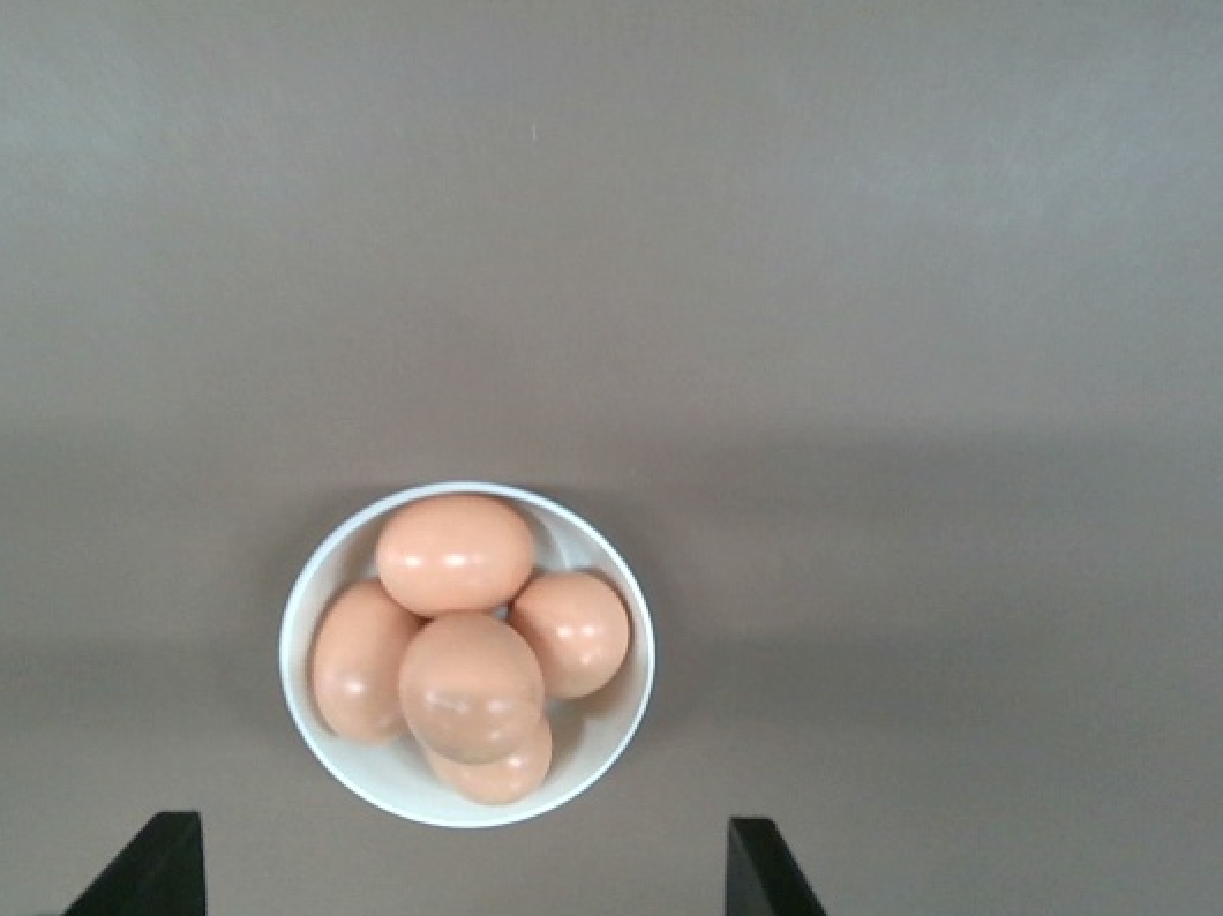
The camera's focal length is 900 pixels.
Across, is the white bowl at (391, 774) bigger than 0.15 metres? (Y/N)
N

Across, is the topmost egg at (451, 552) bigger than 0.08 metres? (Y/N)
N

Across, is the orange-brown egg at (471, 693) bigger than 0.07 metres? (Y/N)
N

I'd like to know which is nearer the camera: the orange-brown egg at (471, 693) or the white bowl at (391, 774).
the orange-brown egg

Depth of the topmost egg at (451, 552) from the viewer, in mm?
273 millimetres

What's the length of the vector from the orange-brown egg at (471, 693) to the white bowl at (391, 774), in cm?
7.1 centimetres

